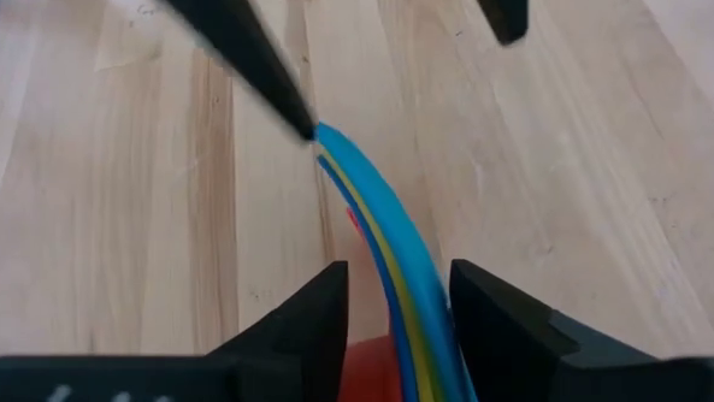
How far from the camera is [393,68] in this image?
0.690 feet

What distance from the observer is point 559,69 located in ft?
0.64

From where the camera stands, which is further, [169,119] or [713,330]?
[169,119]

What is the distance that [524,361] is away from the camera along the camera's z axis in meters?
0.07

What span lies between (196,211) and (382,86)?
114 millimetres

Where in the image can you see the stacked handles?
(394, 291)

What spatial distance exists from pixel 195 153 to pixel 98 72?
98 mm

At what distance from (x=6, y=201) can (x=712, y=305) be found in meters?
0.34

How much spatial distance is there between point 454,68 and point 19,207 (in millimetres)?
245

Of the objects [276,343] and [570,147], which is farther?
[570,147]

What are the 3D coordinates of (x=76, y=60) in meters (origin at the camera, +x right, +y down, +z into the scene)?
(-0.179, -0.089, 0.249)

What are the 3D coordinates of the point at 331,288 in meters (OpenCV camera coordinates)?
(-0.006, 0.019, 0.085)

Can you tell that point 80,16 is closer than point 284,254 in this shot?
No

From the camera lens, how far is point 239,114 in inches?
8.39

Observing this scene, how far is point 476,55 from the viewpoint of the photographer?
0.675 feet

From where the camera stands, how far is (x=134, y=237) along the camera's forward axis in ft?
0.63

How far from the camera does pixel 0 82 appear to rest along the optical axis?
0.25 metres

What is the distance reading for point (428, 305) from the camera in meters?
0.10
